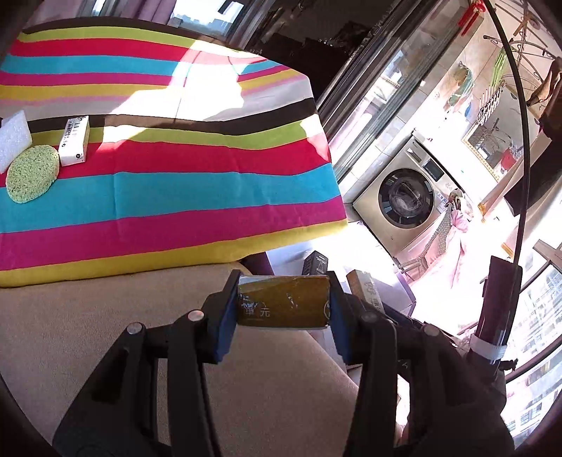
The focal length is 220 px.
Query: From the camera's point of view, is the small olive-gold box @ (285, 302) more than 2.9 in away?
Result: Yes
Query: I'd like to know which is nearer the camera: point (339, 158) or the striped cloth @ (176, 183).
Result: The striped cloth @ (176, 183)
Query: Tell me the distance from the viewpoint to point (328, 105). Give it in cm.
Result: Around 101.2 cm
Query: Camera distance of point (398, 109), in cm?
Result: Around 127.4 cm
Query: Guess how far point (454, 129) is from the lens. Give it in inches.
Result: Around 58.3 in
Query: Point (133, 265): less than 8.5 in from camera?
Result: Yes
